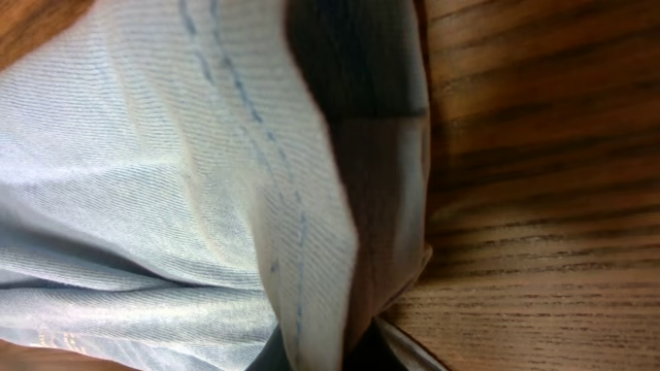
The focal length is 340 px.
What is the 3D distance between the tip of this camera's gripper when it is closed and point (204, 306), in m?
0.047

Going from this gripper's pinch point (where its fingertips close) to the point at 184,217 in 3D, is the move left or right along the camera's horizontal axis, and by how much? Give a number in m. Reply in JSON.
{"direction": "left", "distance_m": 0.041}

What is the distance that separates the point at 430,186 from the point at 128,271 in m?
0.117

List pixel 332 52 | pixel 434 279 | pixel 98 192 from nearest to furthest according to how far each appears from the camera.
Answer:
pixel 332 52
pixel 434 279
pixel 98 192

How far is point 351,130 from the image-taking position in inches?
2.52

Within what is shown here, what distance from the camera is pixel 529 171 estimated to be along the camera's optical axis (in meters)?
0.060

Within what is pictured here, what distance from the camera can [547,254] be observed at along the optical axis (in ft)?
0.223

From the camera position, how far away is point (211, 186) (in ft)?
0.280

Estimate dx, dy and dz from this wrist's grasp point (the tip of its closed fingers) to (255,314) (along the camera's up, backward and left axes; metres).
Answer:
(-0.007, -0.013, 0.023)

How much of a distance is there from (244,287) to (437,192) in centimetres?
6.6

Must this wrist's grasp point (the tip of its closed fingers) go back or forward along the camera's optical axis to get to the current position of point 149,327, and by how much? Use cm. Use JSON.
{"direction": "forward", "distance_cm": 3.7}

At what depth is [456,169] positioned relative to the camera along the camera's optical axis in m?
0.065

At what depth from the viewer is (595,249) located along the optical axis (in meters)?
0.064

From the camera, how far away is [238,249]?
93 millimetres

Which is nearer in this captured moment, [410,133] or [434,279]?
[410,133]

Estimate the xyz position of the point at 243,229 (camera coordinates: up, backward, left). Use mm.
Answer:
(-12, -88, 22)

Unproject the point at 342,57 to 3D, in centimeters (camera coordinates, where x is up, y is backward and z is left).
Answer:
(2.2, -5.9, -0.3)

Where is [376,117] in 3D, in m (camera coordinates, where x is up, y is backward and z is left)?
(0.013, -0.064, -0.009)

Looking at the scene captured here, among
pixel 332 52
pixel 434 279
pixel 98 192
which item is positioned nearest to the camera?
pixel 332 52

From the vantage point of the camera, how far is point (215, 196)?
0.087m

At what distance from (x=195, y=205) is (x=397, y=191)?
5.6 cm

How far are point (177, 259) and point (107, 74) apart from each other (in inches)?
2.30

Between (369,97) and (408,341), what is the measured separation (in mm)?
76

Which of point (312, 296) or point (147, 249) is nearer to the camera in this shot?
point (312, 296)

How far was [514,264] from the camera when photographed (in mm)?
72

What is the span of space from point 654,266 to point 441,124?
0.047 meters

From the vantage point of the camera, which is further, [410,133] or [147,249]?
[147,249]
